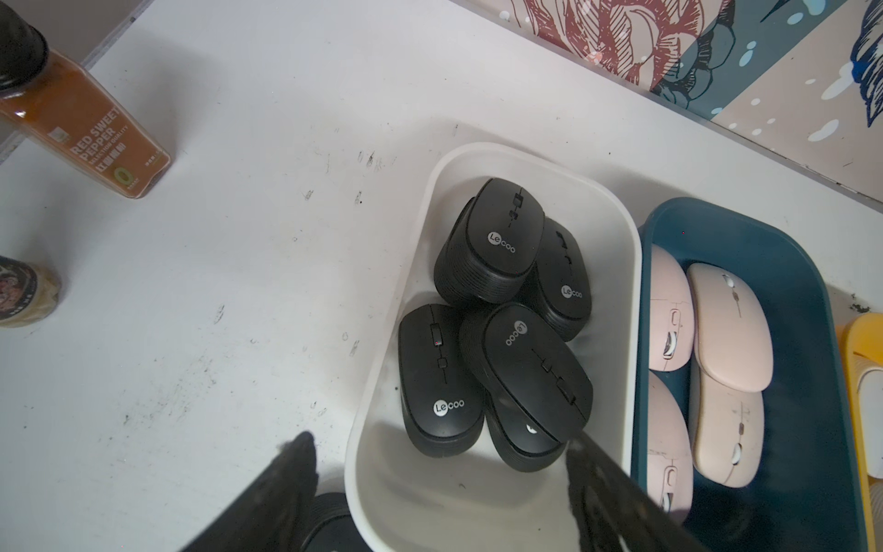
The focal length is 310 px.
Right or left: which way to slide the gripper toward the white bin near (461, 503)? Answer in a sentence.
To grasp the white bin near (461, 503), the jaws have to slide right.

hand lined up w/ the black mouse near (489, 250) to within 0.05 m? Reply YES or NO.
YES

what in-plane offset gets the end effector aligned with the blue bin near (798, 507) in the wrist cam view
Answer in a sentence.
The end effector points straight at the blue bin near (798, 507) after shifting 0.262 m to the right and 0.158 m down.

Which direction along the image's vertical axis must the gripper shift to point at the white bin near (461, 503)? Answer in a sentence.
The gripper, to aim squarely at the white bin near (461, 503), must move in the image down.

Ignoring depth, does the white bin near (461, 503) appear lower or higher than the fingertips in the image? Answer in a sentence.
In the image, the white bin near (461, 503) appears lower than the fingertips.

